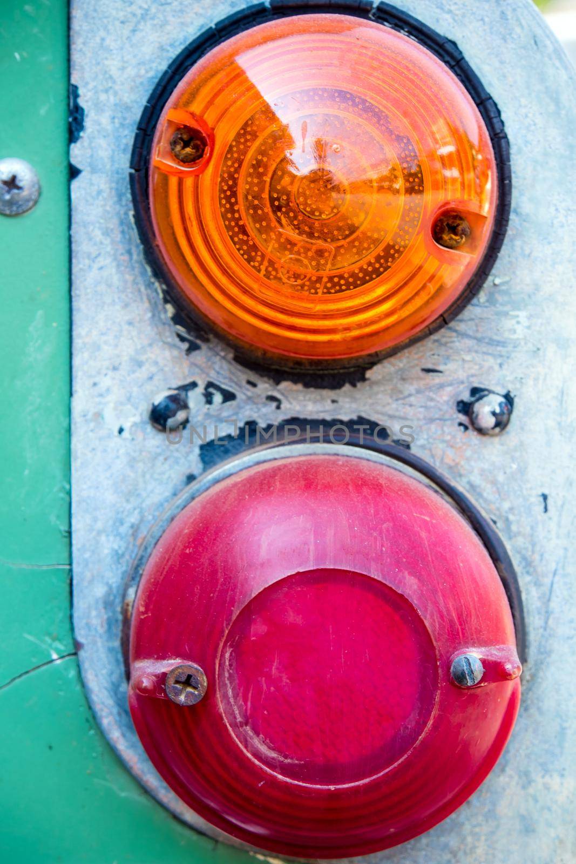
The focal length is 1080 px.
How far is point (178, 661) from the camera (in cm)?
20.9
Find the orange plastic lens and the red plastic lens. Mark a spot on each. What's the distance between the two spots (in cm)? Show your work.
Orange plastic lens: at (323, 188), depth ≈ 21.0 cm
Red plastic lens: at (323, 656), depth ≈ 20.7 cm
Gap in the image plane ≈ 9.0 cm
Depth gap = 21.0 - 20.7 = 0.3 cm
Distance = √(gap in the image plane² + depth gap²) = √(9.0² + 0.3²) = 9.0 cm
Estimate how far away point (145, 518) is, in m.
0.244
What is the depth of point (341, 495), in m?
0.218
